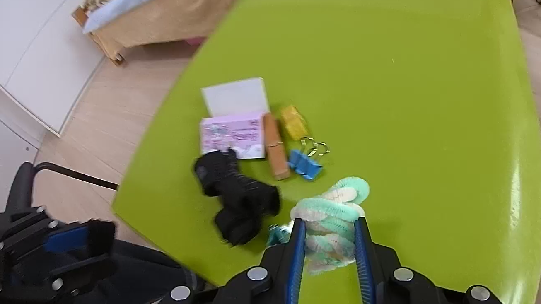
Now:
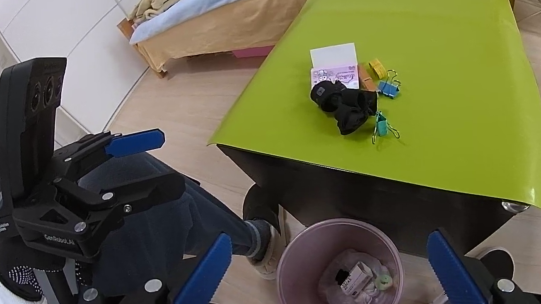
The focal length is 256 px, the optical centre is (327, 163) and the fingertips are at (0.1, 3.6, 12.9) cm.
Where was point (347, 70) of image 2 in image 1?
[247, 126]
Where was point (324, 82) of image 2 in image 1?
[210, 154]
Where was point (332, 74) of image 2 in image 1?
[227, 132]
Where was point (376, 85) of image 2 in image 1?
[287, 158]
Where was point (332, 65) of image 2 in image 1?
[229, 115]
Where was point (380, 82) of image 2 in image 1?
[293, 152]
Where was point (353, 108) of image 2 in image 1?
[237, 216]
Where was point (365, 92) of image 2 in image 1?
[256, 189]
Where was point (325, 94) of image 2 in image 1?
[207, 179]
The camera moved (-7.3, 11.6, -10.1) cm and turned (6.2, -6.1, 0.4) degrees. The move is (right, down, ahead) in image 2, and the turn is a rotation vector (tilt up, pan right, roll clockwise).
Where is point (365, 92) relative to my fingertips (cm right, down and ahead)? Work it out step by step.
Same point in image 1: (256, 189)
Lens distortion: small
Corrected for the turn = (256, 189) rotated by (-6.2, 6.1, -0.4) degrees = (284, 217)
Shift in y = 217 - 92 = 125 px
Pixels from centre = 217 - 163 = 54 px
Depth = (focal length × move down - pixels from centre × move ahead) / shift = (256 × 11.6 - 54 × (-10.1)) / 125 = (2969.6 - (-545.4)) / 125 = 3515 / 125 = 28.1 cm
Right of the camera ≈ 4.3 cm
Down from the camera ≈ -8.2 cm
From the fingertips = (right, down, depth) - fingertips = (4.3, -8.2, 28.1) - (0.1, 3.6, 12.9) = (4.2, -11.8, 15.2) cm
Between the fingers? no
